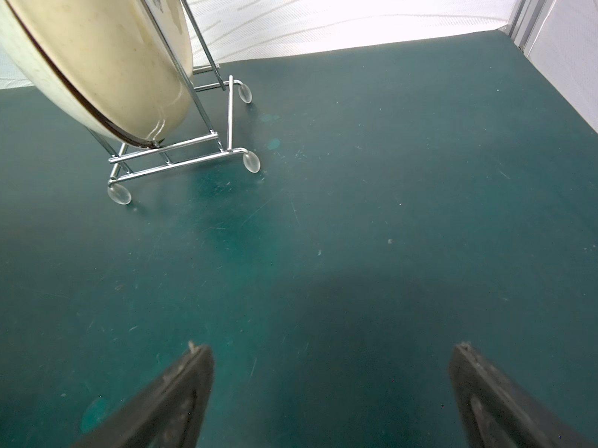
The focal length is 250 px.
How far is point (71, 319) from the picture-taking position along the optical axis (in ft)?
0.64

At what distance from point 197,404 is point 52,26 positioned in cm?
17.1

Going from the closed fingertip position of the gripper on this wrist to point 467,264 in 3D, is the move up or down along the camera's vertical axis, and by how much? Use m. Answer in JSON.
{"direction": "up", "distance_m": 0.023}

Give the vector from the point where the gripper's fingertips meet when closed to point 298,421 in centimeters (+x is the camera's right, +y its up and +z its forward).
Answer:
(-1.0, -4.8, 3.9)

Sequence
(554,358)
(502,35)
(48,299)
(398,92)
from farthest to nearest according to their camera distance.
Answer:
(502,35)
(398,92)
(48,299)
(554,358)

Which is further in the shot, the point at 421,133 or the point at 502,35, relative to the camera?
the point at 502,35

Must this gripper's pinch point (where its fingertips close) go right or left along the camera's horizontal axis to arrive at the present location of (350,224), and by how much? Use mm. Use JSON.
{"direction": "right", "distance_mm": 32}

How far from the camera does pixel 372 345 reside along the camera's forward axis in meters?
0.15

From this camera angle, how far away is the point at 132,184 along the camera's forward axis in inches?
10.42

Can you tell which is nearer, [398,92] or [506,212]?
[506,212]

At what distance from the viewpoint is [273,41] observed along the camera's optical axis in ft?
1.20

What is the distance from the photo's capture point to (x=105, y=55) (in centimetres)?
14.7

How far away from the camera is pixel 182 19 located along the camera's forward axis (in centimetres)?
18.8

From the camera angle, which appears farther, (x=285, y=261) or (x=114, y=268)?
(x=114, y=268)

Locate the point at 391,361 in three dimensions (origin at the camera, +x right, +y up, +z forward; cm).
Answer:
(5.4, -7.4, 14.1)

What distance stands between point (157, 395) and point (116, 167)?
0.837 feet

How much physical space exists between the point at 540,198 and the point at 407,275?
0.13m

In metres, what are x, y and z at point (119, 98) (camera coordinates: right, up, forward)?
(-0.107, 0.071, 0.162)

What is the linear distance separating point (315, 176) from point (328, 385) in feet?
0.51

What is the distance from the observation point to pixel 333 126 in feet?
0.89

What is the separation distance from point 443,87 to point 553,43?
15.7cm

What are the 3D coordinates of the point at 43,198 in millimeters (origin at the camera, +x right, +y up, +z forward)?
(-251, 24, 276)

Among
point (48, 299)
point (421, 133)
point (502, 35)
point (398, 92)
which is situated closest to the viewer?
point (48, 299)

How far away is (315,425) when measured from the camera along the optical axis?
0.13m

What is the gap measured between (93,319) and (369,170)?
238 mm

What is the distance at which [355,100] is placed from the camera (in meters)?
0.29

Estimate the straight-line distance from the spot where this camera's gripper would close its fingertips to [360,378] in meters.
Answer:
0.06
